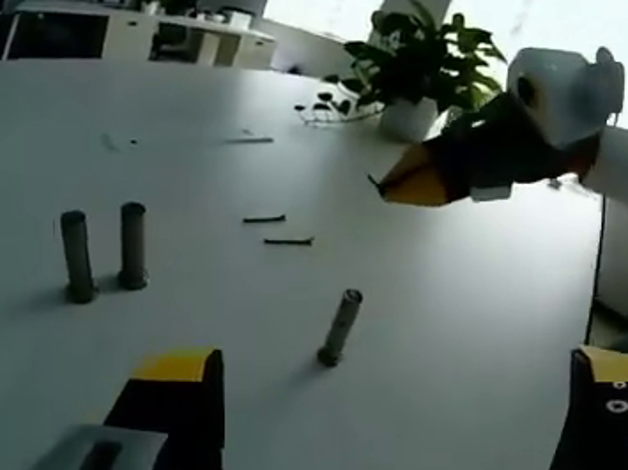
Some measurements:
Operator: farther from camera: point [245, 110] or point [223, 76]?
Robot: point [223, 76]
Operator: Depth to point [597, 82], please.
Robot: about 17.1 centimeters
Operator: depth of point [174, 34]
Robot: about 365.5 centimeters
Operator: how far point [298, 281] from point [225, 204]
Robot: about 14.1 centimeters
Operator: Pick the farther one: point [298, 281] or point [225, 204].
Robot: point [225, 204]
Operator: If you measured straight from point [174, 34] to point [202, 370] with a ruler, what would you get?
Robot: about 452.4 centimeters
Operator: If I'm looking through this camera, how far away is point [202, 370]?
Robot: about 10.1 centimeters
Operator: Q: distance between point [223, 76] and point [245, 110]?
Robot: about 31.9 centimeters
